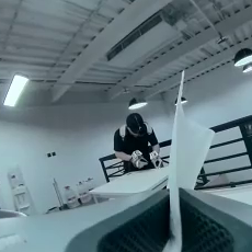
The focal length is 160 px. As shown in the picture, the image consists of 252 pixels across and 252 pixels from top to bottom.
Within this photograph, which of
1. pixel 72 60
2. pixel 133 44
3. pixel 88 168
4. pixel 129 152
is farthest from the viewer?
pixel 88 168

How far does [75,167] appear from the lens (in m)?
4.327

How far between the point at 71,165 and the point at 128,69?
279.4cm

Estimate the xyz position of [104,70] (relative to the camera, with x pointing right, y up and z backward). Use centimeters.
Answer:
(-52.7, 126.6, -380.2)

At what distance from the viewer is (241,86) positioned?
438.9 centimetres

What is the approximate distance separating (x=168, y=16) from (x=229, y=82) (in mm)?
3864

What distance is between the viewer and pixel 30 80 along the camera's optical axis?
332.9 centimetres

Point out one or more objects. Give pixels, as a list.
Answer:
- tissue (182, 145)

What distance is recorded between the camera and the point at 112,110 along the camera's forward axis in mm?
5204

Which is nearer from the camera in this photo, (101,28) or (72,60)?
(101,28)

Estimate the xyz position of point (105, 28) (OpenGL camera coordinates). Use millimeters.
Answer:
(-359, 1411, -2270)

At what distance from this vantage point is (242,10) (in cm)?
212.3

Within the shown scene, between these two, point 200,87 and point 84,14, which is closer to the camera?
point 84,14

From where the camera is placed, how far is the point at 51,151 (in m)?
4.023

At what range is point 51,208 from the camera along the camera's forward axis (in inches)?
146.05

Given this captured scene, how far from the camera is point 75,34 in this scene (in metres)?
2.347

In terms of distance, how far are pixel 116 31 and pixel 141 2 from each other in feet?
1.736

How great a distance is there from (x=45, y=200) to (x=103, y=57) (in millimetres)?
3348
